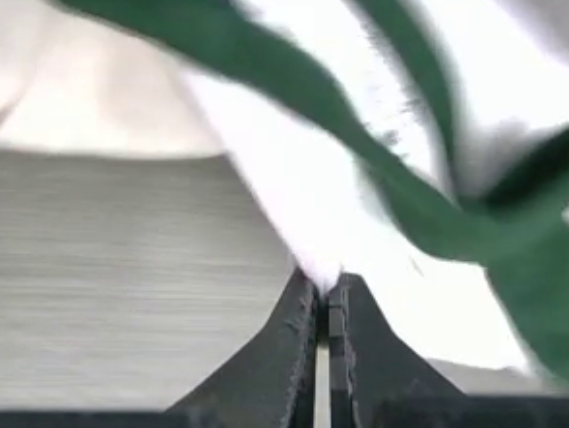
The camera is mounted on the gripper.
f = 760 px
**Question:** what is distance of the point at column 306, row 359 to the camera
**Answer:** 10.1 centimeters

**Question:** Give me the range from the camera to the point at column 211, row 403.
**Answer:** 8.5 centimeters

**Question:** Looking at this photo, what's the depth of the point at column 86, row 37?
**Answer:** 25.1 centimeters

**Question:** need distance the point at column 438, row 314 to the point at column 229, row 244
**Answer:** 9.3 centimeters

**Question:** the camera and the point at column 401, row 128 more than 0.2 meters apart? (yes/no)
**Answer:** yes

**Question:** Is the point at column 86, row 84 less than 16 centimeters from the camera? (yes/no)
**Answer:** no

